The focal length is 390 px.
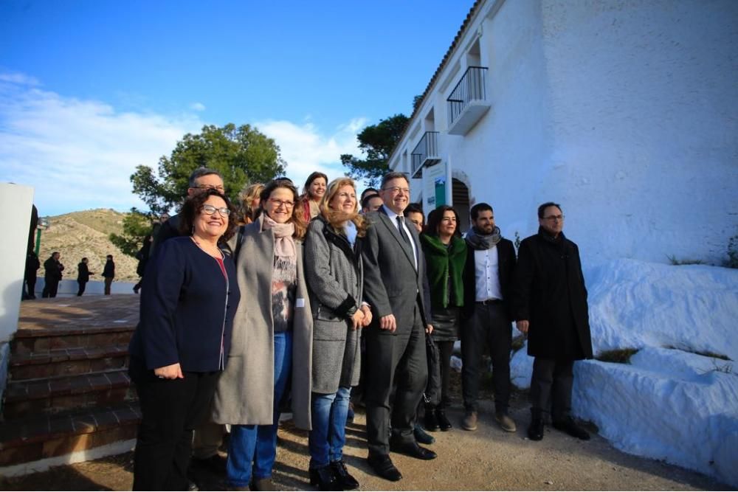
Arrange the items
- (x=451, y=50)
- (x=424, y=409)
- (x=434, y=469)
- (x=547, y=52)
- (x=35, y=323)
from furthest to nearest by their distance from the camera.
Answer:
1. (x=451, y=50)
2. (x=547, y=52)
3. (x=35, y=323)
4. (x=424, y=409)
5. (x=434, y=469)

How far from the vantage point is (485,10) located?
8992 millimetres

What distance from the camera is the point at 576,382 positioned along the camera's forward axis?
3.60 meters

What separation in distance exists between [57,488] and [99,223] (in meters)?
51.0

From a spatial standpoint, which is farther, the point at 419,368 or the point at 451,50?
the point at 451,50

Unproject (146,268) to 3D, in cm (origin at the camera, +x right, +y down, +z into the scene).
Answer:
(-110, 11, 192)

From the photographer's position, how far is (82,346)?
3656 mm

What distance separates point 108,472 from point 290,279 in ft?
6.01

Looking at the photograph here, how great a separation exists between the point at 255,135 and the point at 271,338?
25.2m

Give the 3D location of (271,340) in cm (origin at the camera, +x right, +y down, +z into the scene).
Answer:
(-57, 56, 229)

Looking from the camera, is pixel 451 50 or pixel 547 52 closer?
pixel 547 52

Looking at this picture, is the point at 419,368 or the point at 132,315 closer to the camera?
the point at 419,368

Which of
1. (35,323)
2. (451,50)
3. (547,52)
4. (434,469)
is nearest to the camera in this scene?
(434,469)

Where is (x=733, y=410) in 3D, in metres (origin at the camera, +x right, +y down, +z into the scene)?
(2.52, 1.14, 2.69)

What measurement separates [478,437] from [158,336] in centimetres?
262

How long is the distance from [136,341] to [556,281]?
3183 millimetres

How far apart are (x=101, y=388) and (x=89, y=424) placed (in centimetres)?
41

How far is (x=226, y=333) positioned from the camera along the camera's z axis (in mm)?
2143

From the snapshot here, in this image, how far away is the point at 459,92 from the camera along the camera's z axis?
1052cm

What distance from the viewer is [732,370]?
3.08 meters

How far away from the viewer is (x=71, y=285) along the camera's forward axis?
14523 millimetres

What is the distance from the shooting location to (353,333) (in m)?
2.57

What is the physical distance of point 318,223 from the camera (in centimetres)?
263
